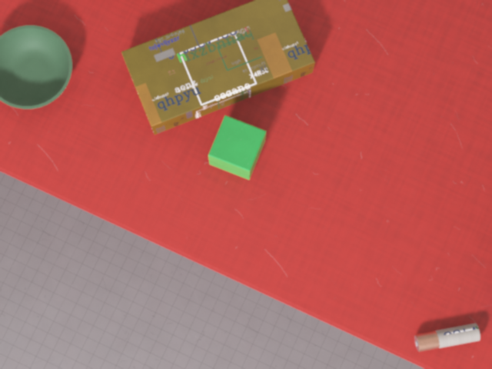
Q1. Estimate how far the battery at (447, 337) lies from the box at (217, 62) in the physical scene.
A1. about 375 mm

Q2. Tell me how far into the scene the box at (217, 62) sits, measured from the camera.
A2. about 977 mm

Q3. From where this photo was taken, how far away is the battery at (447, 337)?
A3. about 942 mm

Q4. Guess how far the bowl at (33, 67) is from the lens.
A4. about 1009 mm

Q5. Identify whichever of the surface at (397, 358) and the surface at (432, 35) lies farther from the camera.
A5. the surface at (397, 358)

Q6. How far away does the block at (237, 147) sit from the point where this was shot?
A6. about 950 mm

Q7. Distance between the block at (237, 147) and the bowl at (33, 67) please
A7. about 250 mm

